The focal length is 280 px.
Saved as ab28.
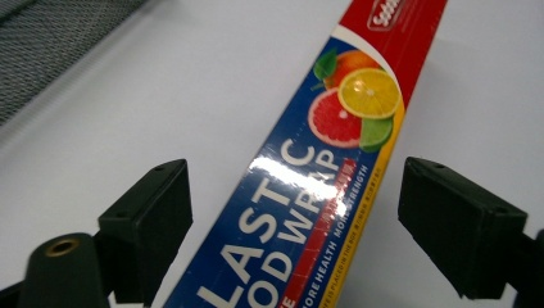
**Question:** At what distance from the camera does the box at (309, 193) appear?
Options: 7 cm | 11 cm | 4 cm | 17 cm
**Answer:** 11 cm

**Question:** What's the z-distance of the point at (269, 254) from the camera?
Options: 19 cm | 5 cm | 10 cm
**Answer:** 10 cm

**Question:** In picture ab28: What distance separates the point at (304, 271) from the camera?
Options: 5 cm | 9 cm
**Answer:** 9 cm

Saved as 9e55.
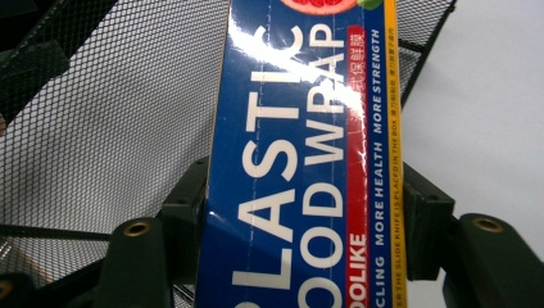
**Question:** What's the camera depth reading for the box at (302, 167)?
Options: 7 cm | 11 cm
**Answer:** 7 cm

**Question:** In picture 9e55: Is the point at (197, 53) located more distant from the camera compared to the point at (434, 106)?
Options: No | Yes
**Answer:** Yes

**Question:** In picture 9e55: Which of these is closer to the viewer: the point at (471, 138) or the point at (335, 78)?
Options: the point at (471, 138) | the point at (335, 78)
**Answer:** the point at (335, 78)

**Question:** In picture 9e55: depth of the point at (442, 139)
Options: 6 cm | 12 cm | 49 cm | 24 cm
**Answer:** 24 cm

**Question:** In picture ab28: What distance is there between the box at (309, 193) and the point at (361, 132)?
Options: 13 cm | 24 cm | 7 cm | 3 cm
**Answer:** 3 cm

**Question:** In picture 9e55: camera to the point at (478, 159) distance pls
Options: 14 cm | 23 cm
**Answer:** 23 cm

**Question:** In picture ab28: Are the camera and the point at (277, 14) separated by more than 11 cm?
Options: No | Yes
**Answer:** Yes

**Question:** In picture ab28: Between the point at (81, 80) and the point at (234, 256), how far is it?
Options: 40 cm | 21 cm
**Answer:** 21 cm

